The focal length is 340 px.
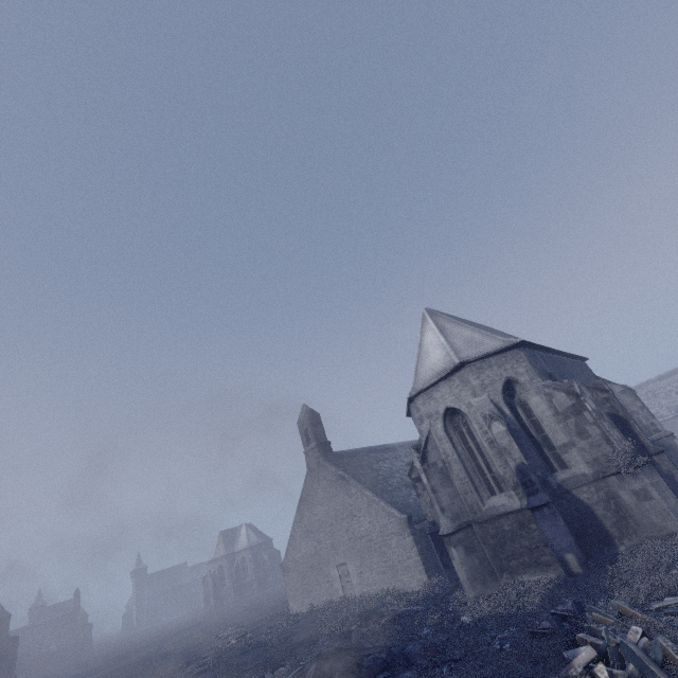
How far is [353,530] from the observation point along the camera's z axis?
2127 centimetres

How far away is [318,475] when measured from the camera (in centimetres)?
2448

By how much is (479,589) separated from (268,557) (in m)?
65.7

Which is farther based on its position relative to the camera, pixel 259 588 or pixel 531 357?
pixel 259 588

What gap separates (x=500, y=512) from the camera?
11938mm

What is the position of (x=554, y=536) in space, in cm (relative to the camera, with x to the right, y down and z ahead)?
(628, 576, 988)

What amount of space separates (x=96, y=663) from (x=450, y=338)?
62.8 m

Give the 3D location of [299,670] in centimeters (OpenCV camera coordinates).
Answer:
(-133, 1109, 1135)

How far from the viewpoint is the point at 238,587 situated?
61.3 metres

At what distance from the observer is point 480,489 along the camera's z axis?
1288cm

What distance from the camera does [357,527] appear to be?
2098cm

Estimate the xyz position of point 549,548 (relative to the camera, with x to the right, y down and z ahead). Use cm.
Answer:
(677, 673, 1091)

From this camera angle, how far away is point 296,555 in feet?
82.1

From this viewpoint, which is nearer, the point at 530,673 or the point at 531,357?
the point at 530,673

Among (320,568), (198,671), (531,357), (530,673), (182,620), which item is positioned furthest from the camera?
(182,620)

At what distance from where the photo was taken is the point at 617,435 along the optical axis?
440 inches

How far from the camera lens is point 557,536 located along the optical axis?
986 centimetres

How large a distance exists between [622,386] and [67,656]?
345 feet

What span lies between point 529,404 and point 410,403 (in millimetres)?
4733

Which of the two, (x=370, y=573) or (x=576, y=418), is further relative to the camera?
(x=370, y=573)

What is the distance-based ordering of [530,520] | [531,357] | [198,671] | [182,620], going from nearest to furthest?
1. [530,520]
2. [531,357]
3. [198,671]
4. [182,620]

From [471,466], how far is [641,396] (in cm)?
6084

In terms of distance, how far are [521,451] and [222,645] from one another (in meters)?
22.3
